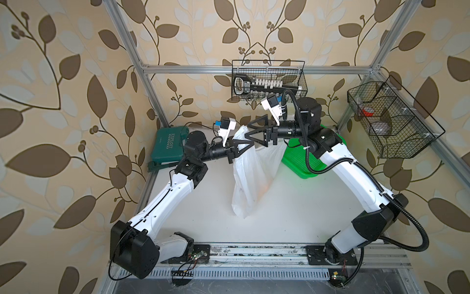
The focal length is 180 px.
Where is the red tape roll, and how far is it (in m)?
(369, 111), 0.828 m
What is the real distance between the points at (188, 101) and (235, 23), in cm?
51.3
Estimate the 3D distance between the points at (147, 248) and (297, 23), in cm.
96.8
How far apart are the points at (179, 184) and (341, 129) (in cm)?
116.2
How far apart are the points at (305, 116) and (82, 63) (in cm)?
76.8
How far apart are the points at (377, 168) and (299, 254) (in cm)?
59.5
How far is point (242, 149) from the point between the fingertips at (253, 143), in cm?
4.4
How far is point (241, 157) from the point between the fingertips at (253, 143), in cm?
6.7
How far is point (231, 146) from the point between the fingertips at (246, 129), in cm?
7.8
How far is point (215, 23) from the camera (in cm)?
78.4
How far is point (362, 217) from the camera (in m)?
0.464
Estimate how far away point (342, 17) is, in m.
0.775
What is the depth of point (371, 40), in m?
0.841
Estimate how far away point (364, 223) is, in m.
0.457
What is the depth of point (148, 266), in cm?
42.8
